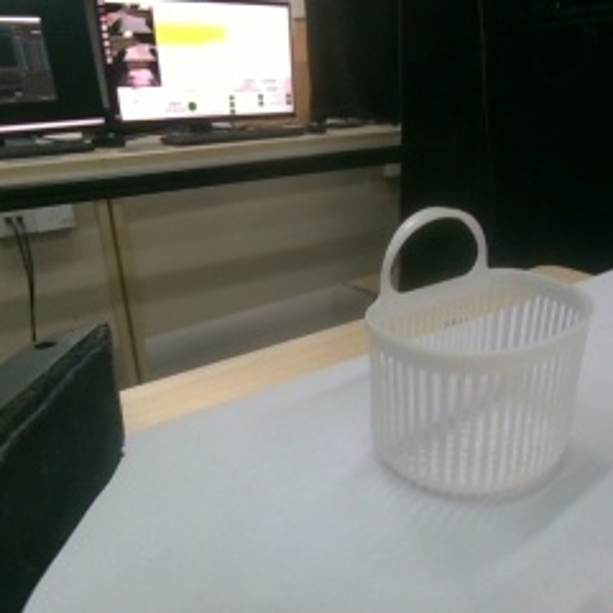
Looking at the picture, what's the actual width of the white basket at [478, 381]?
[A] 114 mm
[B] 11 mm
[C] 25 mm
[D] 53 mm
A
Camera-to-white basket at [478, 381] range?
[A] 265 mm
[B] 968 mm
[C] 409 mm
[D] 629 mm
A
